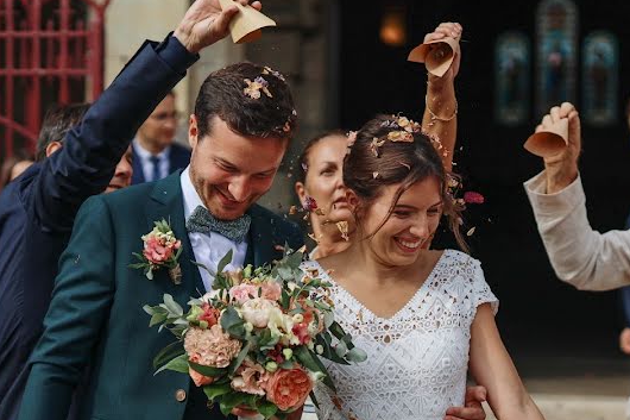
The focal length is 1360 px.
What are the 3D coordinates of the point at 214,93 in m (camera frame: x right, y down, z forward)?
(-0.22, -0.26, 3.03)

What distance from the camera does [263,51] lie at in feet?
11.7

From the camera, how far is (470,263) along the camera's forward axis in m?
3.26

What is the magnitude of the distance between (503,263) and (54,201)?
20.8 m

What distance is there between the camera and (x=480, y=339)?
322 centimetres

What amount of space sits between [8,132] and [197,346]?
485cm

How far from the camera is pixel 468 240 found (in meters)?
3.51

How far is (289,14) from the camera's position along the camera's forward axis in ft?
43.5

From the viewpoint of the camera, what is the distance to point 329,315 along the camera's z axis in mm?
2893

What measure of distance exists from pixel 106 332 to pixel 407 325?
26.7 inches

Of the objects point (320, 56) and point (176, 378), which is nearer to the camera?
point (176, 378)

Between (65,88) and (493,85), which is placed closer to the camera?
(65,88)

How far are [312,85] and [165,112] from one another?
7.43 m

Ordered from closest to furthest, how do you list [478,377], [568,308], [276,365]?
[276,365] < [478,377] < [568,308]

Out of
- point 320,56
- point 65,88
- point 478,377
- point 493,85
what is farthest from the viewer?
point 493,85

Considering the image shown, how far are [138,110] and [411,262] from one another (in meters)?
0.72

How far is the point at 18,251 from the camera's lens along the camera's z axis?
3660 mm

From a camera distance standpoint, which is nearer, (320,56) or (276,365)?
(276,365)

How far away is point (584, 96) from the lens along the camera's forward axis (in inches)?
1103

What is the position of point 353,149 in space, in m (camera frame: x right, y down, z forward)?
(0.09, -0.14, 3.20)

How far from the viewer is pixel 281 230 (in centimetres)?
325

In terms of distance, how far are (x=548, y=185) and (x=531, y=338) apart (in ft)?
31.7

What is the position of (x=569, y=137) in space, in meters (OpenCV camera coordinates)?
(0.66, -0.19, 3.48)
